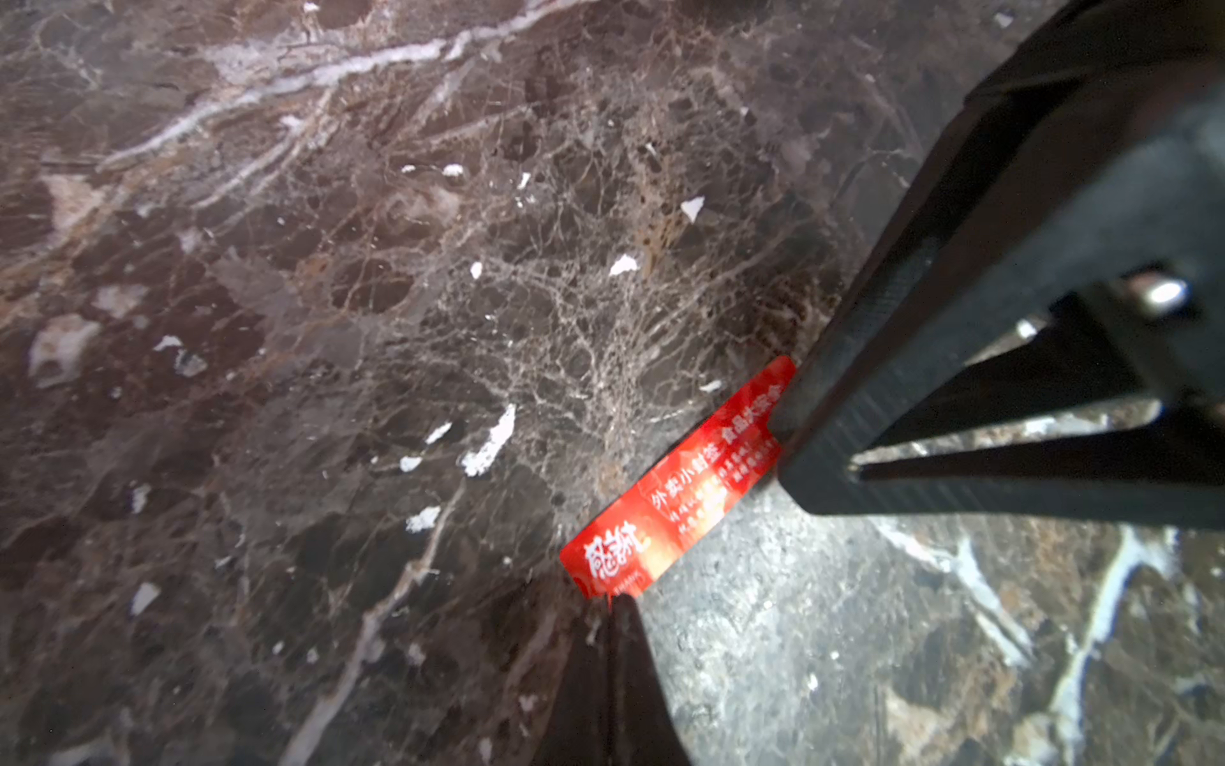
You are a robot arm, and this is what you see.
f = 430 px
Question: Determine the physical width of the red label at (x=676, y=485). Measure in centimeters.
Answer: Probably around 2.1 cm.

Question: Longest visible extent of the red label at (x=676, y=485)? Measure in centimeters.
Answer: Looks like 6.4 cm.

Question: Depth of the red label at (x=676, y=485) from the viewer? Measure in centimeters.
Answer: It's 11.0 cm away.

